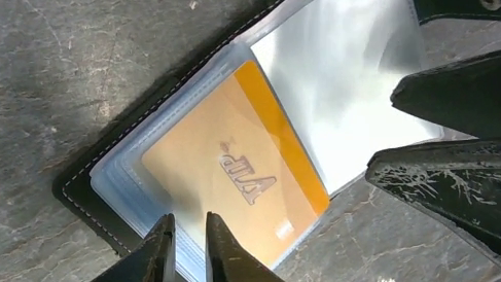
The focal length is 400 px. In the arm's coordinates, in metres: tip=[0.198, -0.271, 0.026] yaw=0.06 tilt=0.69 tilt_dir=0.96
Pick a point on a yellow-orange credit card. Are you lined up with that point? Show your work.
Yellow-orange credit card: pixel (219, 178)
Going straight down, the gripper lands at: (180, 219)
Gap right in the picture ≈ 0.016 m
Gap up in the picture ≈ 0.015 m
Picture right, in the arm's axes = (cos(yaw), sin(yaw)) = (cos(0.06), sin(0.06)) = (0.998, 0.060)
Picture up, in the arm's axes = (-sin(yaw), cos(yaw)) = (-0.060, 0.998)
Move = gap right × picture right + gap up × picture up = 0.016 × (0.998, 0.060) + 0.015 × (-0.060, 0.998) = (0.015, 0.016) m
New position = tip + move = (0.198, -0.271) + (0.015, 0.016) = (0.213, -0.255) m
Distance to move = √(0.015² + 0.016²) = 0.022 m
Lined up (within 0.02 m)? 0.022 ≥ 0.02, so no
